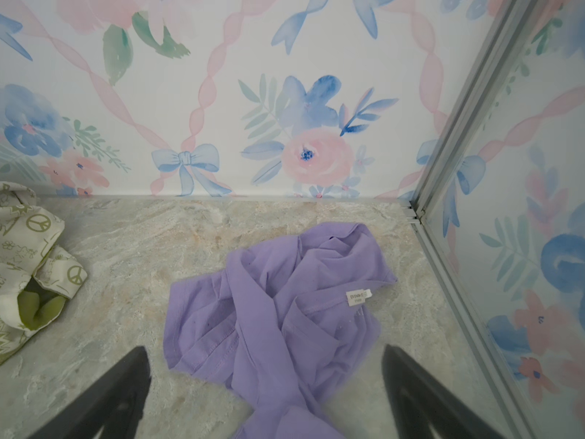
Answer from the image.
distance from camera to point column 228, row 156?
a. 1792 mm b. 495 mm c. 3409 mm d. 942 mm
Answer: b
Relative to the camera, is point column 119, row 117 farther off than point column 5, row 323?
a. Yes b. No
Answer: a
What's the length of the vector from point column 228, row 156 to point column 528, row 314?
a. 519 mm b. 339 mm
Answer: a
